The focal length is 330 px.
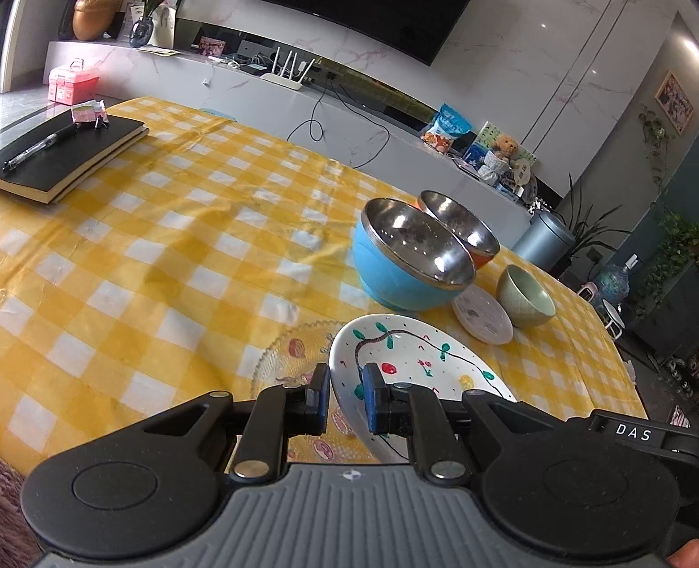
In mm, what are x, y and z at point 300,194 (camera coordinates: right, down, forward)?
(-63, -114, 413)

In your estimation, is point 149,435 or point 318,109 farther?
point 318,109

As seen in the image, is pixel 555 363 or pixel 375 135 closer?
pixel 555 363

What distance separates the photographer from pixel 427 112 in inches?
62.00

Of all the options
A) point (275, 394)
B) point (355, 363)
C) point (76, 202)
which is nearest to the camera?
point (275, 394)

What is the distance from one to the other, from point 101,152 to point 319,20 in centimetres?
152.2

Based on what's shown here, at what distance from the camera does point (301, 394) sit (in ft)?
0.34

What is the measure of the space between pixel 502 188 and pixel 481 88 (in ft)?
1.83

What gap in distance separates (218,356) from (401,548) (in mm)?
193

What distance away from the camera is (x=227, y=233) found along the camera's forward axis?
29.8cm

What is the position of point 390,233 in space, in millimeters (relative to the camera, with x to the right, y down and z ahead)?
(42, -51, 335)

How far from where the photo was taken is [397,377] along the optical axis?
0.18 m

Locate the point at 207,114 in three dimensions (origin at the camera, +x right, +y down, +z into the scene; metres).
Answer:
(-0.246, -0.296, 0.494)

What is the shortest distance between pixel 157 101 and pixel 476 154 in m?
1.60

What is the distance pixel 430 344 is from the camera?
0.686 ft

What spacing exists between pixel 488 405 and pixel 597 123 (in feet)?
7.19

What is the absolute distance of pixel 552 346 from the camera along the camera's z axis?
432mm

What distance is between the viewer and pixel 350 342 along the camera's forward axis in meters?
0.18

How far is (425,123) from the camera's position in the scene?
1.62 m

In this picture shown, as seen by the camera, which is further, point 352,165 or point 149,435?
point 352,165

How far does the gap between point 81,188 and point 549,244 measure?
1.76 meters

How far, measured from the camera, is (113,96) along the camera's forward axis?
1222 mm

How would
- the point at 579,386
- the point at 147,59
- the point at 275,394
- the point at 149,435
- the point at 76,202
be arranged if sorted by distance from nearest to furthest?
the point at 149,435, the point at 275,394, the point at 76,202, the point at 579,386, the point at 147,59
